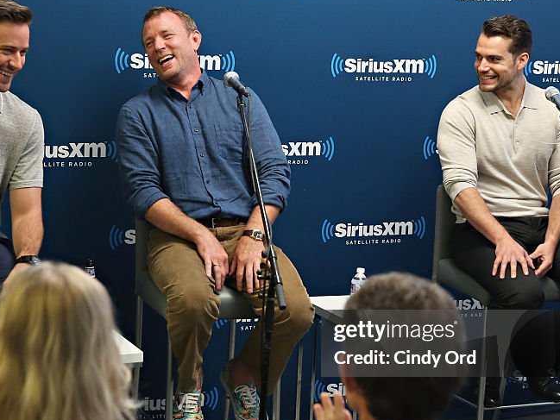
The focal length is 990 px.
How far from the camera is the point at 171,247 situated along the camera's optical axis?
328 centimetres

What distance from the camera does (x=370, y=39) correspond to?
3.92m

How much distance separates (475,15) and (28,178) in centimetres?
194

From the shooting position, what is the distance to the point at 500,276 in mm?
3551

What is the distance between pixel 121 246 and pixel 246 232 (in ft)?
1.94

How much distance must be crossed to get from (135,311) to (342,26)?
4.44 ft

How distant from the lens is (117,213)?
367cm

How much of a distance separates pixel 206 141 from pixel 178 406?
929 mm

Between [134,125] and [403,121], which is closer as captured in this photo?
[134,125]

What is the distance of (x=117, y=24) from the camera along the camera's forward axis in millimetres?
3547

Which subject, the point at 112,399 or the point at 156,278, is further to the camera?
the point at 156,278

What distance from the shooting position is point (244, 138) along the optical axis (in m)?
3.55

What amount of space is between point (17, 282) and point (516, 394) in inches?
127

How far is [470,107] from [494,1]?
53 centimetres

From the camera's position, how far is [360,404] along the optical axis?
5.22 feet

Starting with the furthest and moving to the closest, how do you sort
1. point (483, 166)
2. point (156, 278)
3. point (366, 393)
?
point (483, 166) → point (156, 278) → point (366, 393)

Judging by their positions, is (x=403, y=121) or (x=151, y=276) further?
(x=403, y=121)

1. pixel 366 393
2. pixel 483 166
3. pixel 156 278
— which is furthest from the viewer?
pixel 483 166

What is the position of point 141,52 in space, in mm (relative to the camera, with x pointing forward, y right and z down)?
(3610, -502, -573)

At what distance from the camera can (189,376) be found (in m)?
3.18

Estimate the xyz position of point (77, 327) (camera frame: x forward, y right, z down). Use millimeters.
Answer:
(1563, -322, 186)

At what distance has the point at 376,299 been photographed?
171 centimetres

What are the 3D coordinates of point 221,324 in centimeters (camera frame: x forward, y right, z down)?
(392, -23, 45)
